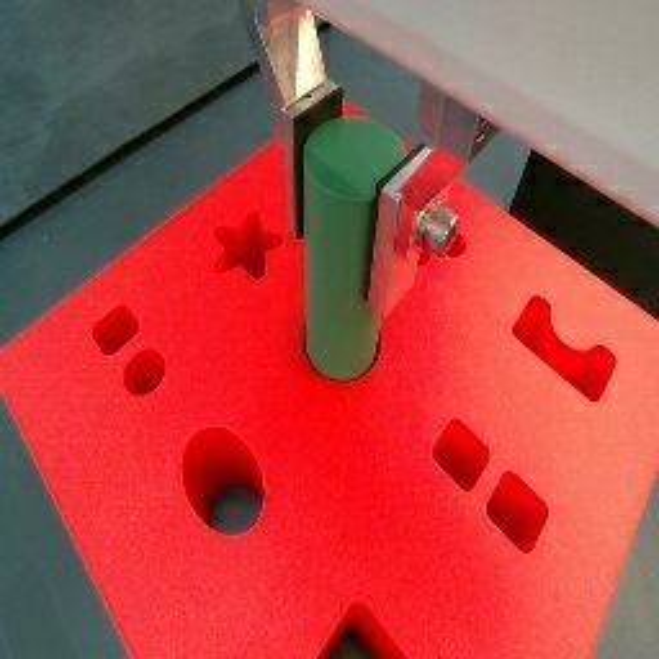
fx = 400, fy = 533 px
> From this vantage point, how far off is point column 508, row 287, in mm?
197
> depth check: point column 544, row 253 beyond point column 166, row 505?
Yep.
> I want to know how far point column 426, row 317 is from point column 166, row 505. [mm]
125
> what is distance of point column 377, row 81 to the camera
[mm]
375
